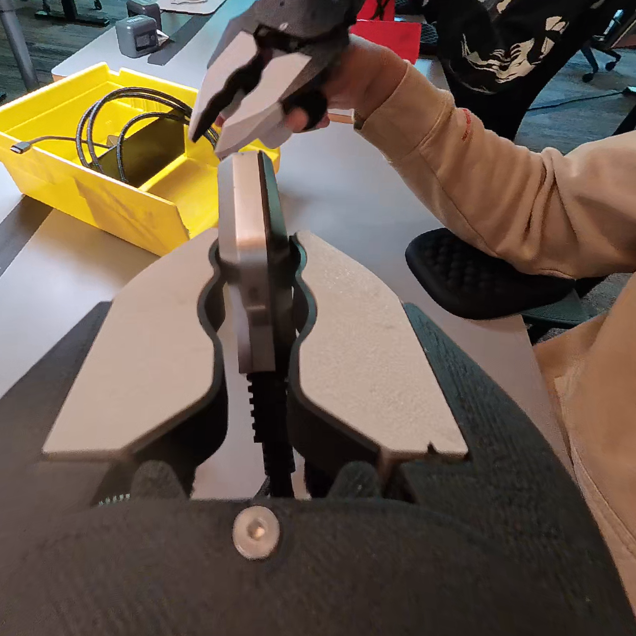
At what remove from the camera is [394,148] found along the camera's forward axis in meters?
0.385

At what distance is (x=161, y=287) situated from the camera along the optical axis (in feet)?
0.305

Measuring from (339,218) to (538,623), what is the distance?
492 mm

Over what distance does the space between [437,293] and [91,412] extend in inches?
16.65

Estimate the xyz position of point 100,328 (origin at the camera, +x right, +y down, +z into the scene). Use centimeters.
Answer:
(-4.7, 0.2, 8.1)

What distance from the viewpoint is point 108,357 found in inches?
2.97

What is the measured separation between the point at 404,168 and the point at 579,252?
196 millimetres

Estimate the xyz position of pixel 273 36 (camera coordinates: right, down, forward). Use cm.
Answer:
(-3.3, -21.3, 26.9)

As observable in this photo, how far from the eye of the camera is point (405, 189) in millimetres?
576

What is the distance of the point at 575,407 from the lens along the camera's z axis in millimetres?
381

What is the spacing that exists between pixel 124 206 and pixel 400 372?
382mm

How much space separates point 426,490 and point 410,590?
0.052ft

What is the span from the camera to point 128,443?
2.50 inches

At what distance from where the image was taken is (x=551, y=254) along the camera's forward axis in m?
0.453

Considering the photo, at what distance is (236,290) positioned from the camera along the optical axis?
10.6 cm

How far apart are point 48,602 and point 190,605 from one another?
1.6 centimetres

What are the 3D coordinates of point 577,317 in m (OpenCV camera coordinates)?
(0.318, -0.010, 0.555)

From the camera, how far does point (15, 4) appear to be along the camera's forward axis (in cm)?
250.1
